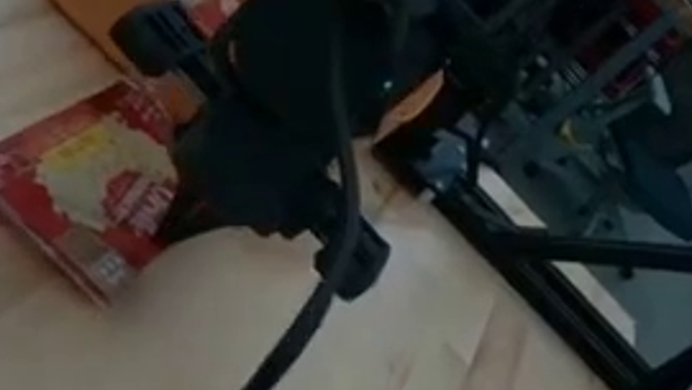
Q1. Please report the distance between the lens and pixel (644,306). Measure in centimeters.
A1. Roughly 362.8cm.

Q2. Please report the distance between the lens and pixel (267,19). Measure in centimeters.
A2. Roughly 34.0cm.

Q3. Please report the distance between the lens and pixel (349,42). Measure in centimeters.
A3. Roughly 33.5cm.

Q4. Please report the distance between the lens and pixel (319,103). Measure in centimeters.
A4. Roughly 35.0cm.

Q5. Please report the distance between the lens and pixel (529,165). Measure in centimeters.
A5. Roughly 362.2cm.

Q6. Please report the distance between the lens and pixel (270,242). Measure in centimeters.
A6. Roughly 58.2cm.

